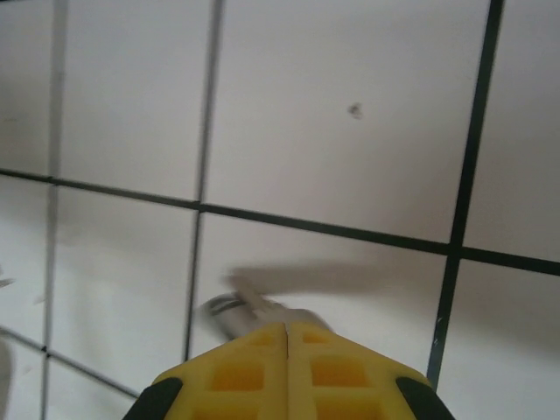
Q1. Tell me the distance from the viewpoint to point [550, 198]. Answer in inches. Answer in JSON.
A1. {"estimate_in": 3.9}

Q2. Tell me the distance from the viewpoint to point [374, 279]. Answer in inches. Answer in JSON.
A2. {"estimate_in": 4.7}

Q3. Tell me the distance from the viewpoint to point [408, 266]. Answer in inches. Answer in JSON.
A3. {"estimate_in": 4.6}

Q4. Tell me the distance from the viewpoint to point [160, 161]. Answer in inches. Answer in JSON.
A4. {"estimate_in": 6.2}

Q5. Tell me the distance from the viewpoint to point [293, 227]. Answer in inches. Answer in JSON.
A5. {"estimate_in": 5.2}

